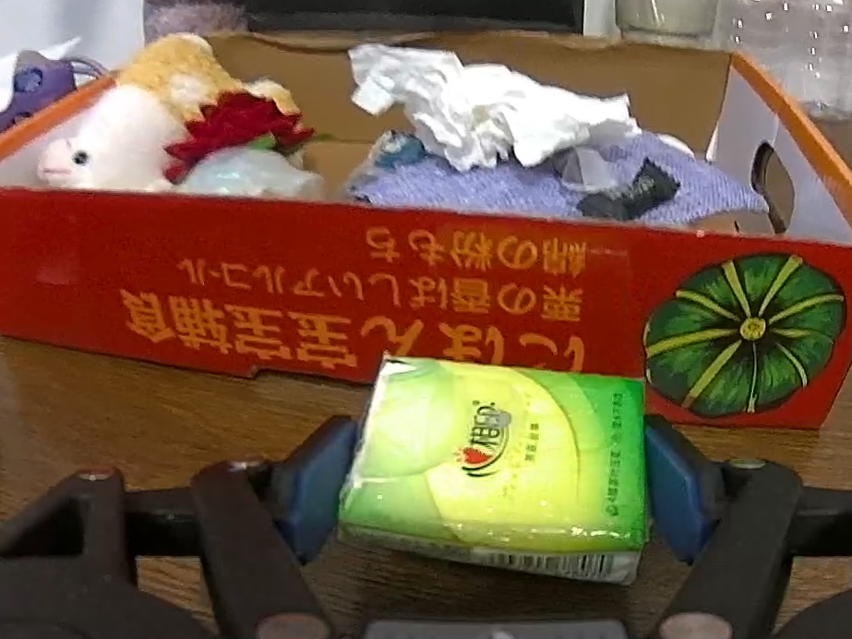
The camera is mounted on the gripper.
Query: Give me the direct distance from the orange-rimmed cardboard box at x=743, y=320 to the purple cloth at x=430, y=183.
[1] 2.4 in
[2] 0.6 in
[3] 1.2 in
[4] 4.6 in
Result: [4] 4.6 in
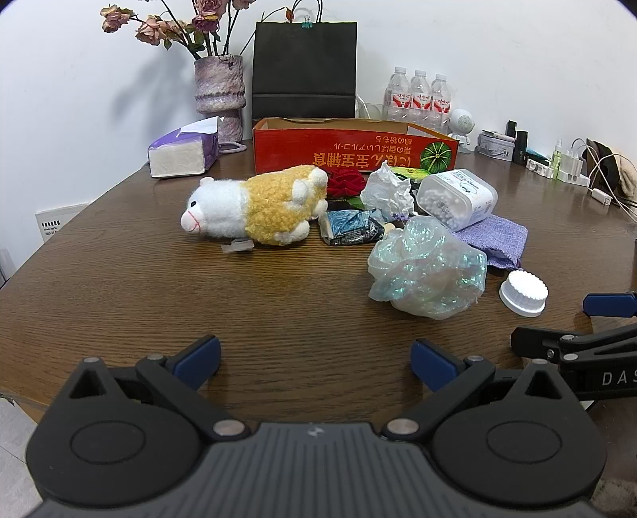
Query: Give me the direct distance from the purple tissue pack at x=189, y=150 to the yellow-and-white plush toy at x=270, y=207.
[1] 1.3 in
[2] 5.7 in
[3] 2.7 in
[4] 11.9 in
Result: [4] 11.9 in
